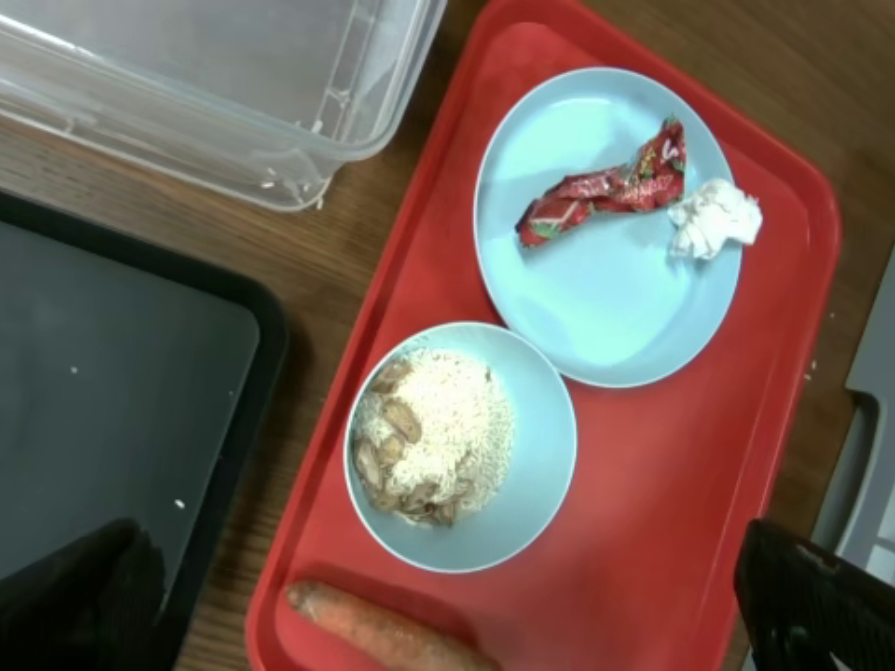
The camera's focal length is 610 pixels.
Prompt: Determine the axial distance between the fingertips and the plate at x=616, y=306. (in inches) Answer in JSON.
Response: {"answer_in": 10.6}

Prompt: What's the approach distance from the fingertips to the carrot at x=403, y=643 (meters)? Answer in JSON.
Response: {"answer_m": 0.131}

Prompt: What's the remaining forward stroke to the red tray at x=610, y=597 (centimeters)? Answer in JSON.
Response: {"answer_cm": 19.3}

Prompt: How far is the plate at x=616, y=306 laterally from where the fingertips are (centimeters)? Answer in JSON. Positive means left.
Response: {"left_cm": -10.2}

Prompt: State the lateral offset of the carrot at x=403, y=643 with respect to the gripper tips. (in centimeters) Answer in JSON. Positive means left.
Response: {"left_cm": 2.2}

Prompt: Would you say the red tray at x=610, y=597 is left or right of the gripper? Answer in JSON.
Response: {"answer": "right"}

